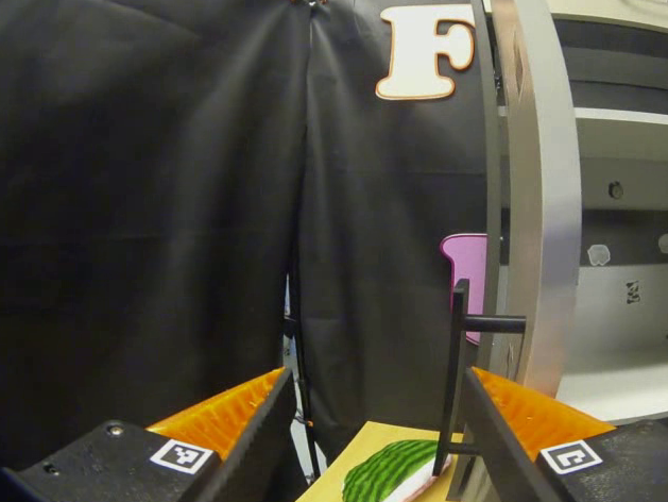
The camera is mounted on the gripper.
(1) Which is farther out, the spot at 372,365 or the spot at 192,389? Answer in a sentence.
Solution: As for the spot at 372,365 and the spot at 192,389, the farther away is the spot at 372,365.
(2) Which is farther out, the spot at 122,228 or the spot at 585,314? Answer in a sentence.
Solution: As for the spot at 122,228 and the spot at 585,314, the farther away is the spot at 585,314.
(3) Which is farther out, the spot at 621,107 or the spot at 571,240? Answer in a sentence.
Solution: As for the spot at 621,107 and the spot at 571,240, the farther away is the spot at 621,107.
